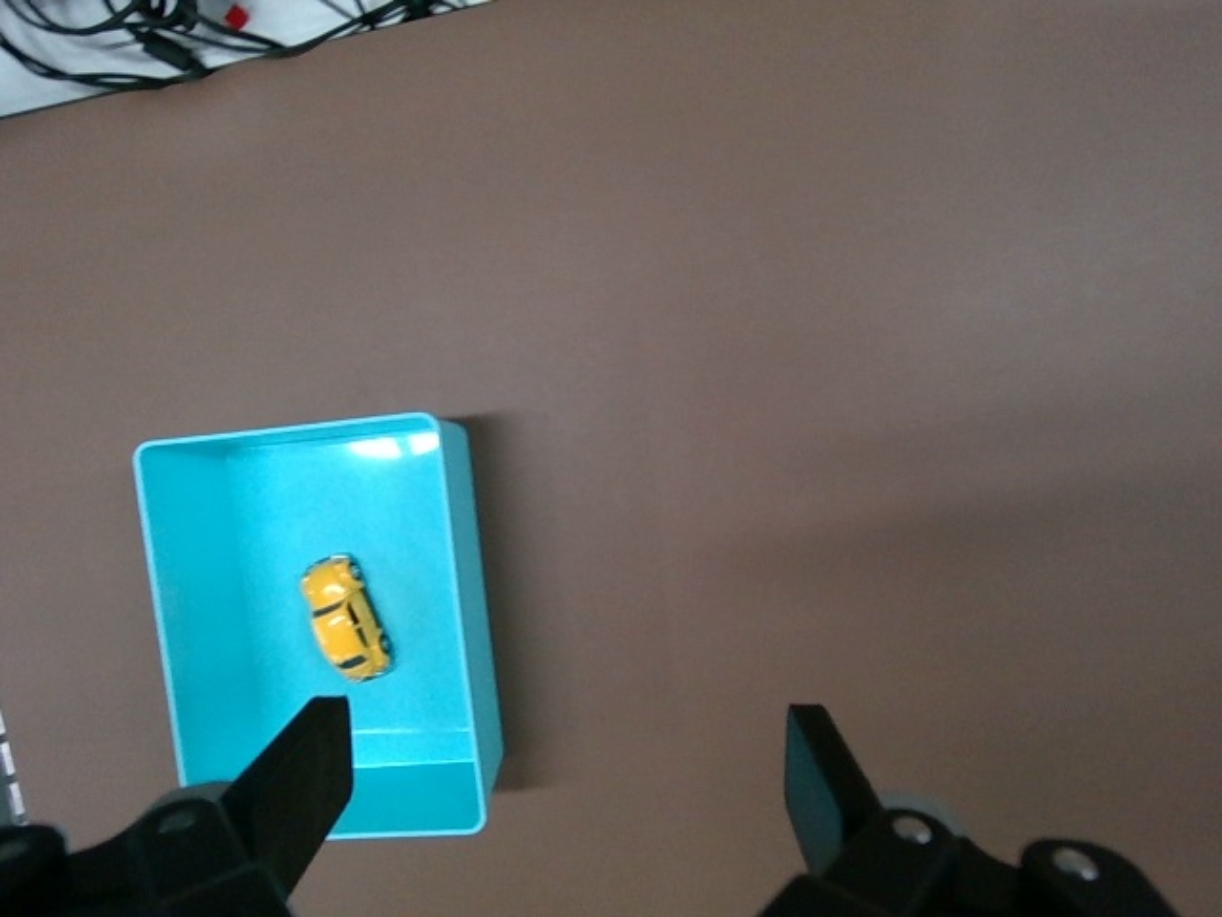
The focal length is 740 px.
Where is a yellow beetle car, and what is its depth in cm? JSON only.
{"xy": [354, 640], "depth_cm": 63.2}
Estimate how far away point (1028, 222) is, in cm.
59.4
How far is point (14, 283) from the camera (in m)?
0.67
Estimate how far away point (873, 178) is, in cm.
60.1
